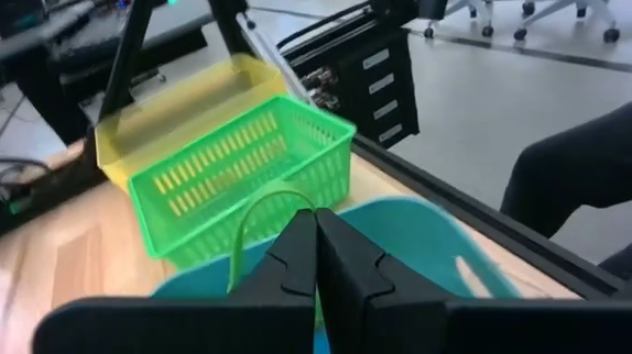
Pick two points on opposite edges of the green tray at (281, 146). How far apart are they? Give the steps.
Actual span ≈ 15.1 cm
Edge pixels: (142, 233), (353, 126)
Span in the image = √((353 - 142)² + (233 - 126)²) = 237 px
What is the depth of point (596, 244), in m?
0.986
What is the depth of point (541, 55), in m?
1.842
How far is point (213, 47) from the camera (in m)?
0.765
